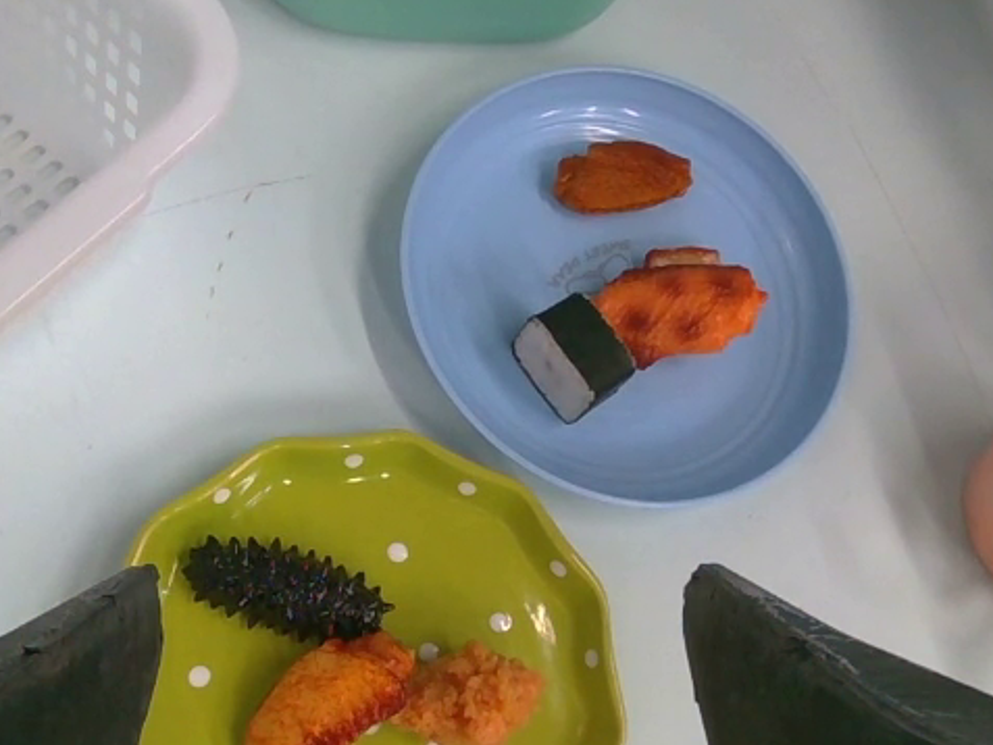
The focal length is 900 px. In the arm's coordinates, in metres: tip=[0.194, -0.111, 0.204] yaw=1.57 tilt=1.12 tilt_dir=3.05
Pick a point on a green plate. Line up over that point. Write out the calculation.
Green plate: at (377, 500)
Where the gripper would land: (346, 640)
Gap right in the image ≈ 0.014 m
Gap up in the image ≈ 0.055 m
Image right, in the arm's axes = (cos(yaw), sin(yaw)) = (cos(1.57), sin(1.57)) = (0.001, 1.000)
Image up, in the arm's axes = (-sin(yaw), cos(yaw)) = (-1.000, 0.001)
Move = gap right * image right + gap up * image up = 0.014 * (0.001, 1.000) + 0.055 * (-1.000, 0.001) = (-0.055, 0.014) m
Goal = tip + move = (0.194, -0.111) + (-0.055, 0.014) = (0.139, -0.097) m
Length of the move = sqrt((-0.055)^2 + 0.014^2) = 0.057 m
Lined up before moving (within 0.02 m)? 0.057 >= 0.02, so no
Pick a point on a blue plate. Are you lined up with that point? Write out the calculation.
Blue plate: at (708, 417)
Where the gripper would land: (346, 640)
Gap right in the image ≈ 0.158 m
Gap up in the image ≈ 0.097 m
Image right, in the arm's axes = (cos(yaw), sin(yaw)) = (cos(1.57), sin(1.57)) = (0.001, 1.000)
Image up, in the arm's axes = (-sin(yaw), cos(yaw)) = (-1.000, 0.001)
Move = gap right * image right + gap up * image up = 0.158 * (0.001, 1.000) + 0.097 * (-1.000, 0.001) = (-0.097, 0.158) m
Goal = tip + move = (0.194, -0.111) + (-0.097, 0.158) = (0.097, 0.047) m
Length of the move = sqrt((-0.097)^2 + 0.158^2) = 0.185 m
Lined up (within 0.02 m)? 0.185 >= 0.02, so no
